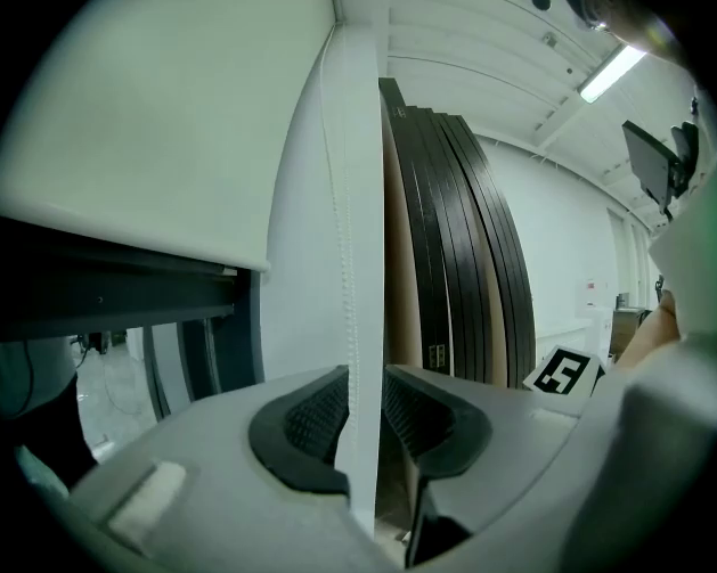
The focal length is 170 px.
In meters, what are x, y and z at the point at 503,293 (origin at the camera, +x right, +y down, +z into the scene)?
(0.442, 0.022, 0.432)

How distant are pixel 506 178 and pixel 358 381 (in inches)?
92.90

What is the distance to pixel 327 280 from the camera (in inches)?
12.44

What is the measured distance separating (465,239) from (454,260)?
3.06 inches

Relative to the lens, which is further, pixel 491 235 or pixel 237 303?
pixel 491 235

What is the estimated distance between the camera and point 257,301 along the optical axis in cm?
31.4

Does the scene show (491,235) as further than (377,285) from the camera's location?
Yes

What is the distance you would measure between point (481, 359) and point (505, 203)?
0.525 meters

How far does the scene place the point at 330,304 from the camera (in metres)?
0.315

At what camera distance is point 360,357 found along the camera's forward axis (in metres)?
0.305

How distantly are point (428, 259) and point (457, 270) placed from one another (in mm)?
169

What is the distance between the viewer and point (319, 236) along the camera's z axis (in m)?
0.319

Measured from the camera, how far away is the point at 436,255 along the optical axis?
34.9cm

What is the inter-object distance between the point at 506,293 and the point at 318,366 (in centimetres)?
56.2

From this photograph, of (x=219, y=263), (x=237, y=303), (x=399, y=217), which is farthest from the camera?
(x=399, y=217)

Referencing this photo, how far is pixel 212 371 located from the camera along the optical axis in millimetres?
305

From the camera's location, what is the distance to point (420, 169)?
358 mm

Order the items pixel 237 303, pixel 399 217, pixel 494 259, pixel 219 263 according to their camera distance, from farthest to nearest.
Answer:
1. pixel 494 259
2. pixel 399 217
3. pixel 237 303
4. pixel 219 263

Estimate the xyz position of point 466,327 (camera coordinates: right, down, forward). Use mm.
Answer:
(311, 119, 440)

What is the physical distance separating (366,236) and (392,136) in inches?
12.64

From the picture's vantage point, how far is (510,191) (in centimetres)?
132.4

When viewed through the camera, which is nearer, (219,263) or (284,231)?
(219,263)

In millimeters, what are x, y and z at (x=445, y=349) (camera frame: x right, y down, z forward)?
(190, 139, 342)
